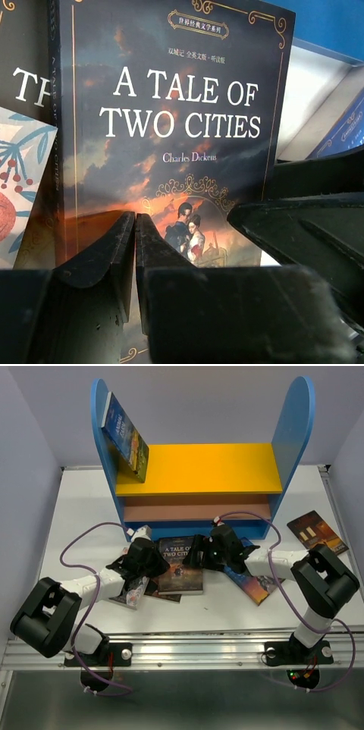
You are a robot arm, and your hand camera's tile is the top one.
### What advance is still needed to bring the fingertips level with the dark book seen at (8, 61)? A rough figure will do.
Roughly 40 mm.

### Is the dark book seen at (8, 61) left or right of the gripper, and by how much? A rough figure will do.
From here, 53 mm to the left.

